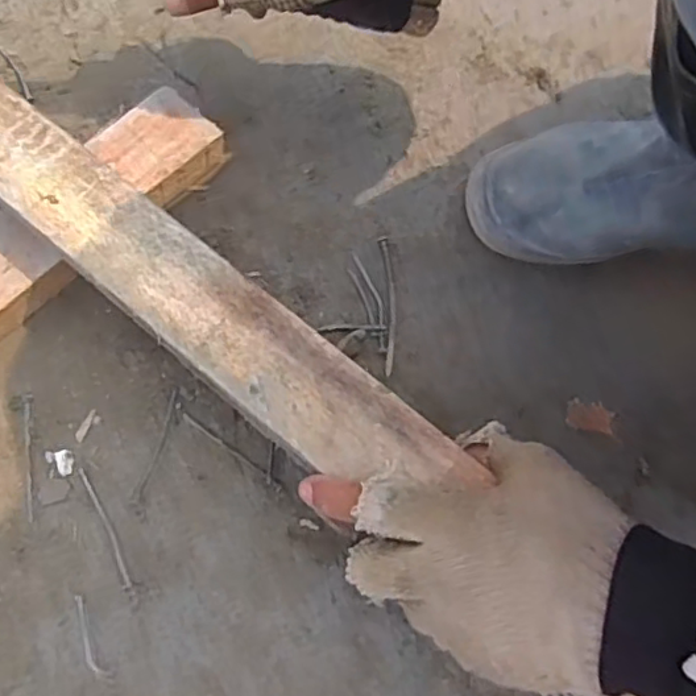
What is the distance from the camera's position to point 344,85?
568mm

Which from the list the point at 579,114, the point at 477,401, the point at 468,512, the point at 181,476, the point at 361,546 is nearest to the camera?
the point at 468,512

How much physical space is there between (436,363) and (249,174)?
18.9 cm

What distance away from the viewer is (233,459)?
473mm

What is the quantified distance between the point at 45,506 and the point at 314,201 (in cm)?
27.6

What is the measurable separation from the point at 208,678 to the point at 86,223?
0.910ft

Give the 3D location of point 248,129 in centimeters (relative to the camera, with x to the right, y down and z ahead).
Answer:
(-7.6, -16.3, 53.7)

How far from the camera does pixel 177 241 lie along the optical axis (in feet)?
1.374

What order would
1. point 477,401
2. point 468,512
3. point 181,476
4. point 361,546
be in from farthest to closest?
point 477,401 → point 181,476 → point 361,546 → point 468,512

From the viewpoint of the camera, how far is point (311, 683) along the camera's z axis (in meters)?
0.450

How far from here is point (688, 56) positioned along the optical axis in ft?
1.014

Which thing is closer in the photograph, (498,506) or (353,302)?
(498,506)

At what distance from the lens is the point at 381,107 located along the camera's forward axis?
0.567 m

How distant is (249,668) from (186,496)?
0.107 meters

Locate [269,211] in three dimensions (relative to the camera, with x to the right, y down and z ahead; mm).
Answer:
(-59, -99, 525)

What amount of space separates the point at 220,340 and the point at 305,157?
19.8 cm

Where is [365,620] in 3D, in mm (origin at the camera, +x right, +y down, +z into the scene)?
(7, 164, 465)

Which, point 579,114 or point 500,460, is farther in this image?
point 579,114

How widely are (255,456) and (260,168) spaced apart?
0.686ft

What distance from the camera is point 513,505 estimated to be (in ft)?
1.195

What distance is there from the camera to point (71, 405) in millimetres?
463

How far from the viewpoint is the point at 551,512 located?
36.3 cm

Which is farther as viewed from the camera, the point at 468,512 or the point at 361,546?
the point at 361,546
